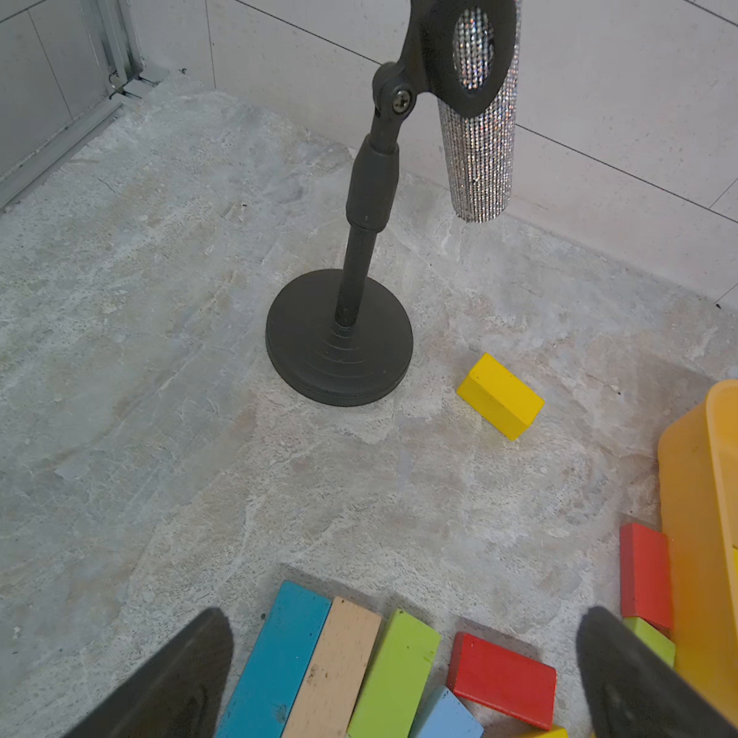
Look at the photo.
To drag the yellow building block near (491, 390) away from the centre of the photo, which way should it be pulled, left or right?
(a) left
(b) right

(b) right

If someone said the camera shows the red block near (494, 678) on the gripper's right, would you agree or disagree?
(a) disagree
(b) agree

(b) agree

